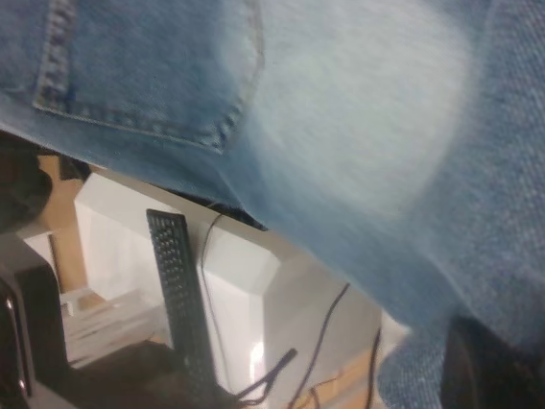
How far is the spot at pixel (176, 331) from where the picture was taken? A rough figure will do.
46 inches.
how far away is the black keyboard at (181, 297) from the camera in this shot
A rough figure will do.
44 inches.
Estimate the distance that separates the spot at pixel (206, 208) and the black keyboard at (181, 297). A rough figure will do.
7 inches.
